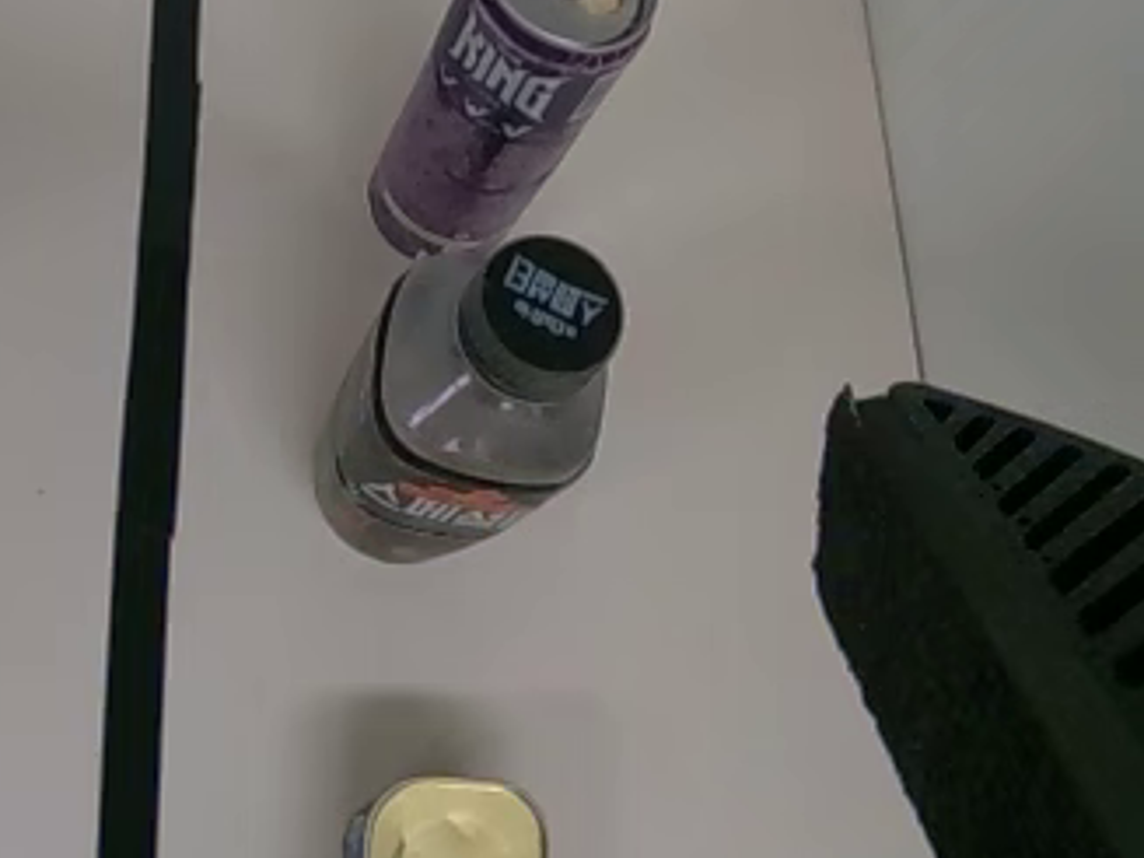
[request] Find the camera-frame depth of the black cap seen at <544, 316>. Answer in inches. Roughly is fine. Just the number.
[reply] 14
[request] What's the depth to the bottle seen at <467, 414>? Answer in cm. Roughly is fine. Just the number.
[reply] 37
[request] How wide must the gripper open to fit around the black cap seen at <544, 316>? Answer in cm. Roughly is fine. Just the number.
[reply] 4
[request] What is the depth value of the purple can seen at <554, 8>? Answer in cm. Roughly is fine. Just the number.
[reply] 40
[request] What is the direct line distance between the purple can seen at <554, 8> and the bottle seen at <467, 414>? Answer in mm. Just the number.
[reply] 124
